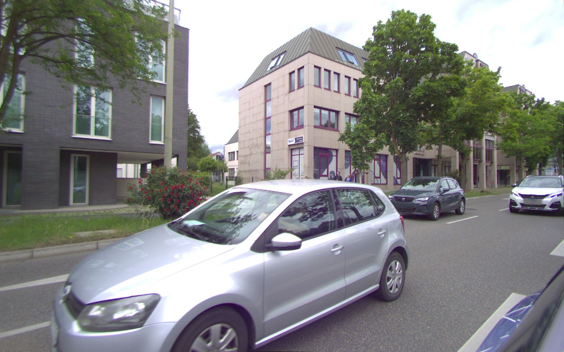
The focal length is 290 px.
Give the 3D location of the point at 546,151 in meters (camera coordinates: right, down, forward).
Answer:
(33.44, -2.52, 36.30)

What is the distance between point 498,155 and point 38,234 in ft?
153

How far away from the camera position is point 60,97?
14182 millimetres

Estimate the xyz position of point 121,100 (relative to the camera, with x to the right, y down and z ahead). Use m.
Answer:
(-8.47, -3.77, 15.72)

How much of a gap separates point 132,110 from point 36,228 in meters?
10.9

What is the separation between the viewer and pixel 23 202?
43.6ft

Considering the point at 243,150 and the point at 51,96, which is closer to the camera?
the point at 51,96

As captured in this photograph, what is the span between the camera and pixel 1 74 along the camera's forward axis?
6447 millimetres

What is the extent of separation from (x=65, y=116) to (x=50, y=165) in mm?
2394

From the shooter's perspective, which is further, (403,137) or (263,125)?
(263,125)

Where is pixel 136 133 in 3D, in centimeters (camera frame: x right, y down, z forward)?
(-780, -207, 1609)

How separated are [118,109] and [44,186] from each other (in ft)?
16.3

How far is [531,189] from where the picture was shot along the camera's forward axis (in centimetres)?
1200

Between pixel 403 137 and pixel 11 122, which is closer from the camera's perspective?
pixel 11 122

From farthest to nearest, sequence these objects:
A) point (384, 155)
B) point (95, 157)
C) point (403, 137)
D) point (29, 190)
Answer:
point (384, 155)
point (403, 137)
point (95, 157)
point (29, 190)

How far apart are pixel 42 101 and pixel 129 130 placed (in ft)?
12.6

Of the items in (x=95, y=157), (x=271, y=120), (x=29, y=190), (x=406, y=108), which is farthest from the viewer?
(x=271, y=120)

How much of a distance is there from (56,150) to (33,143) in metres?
0.93

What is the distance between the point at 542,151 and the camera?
36.5 meters

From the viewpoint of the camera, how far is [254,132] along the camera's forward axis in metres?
30.4

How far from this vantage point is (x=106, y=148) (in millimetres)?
15235

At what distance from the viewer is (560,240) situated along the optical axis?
22.5 feet

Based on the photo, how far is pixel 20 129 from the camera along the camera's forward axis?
13.5 meters
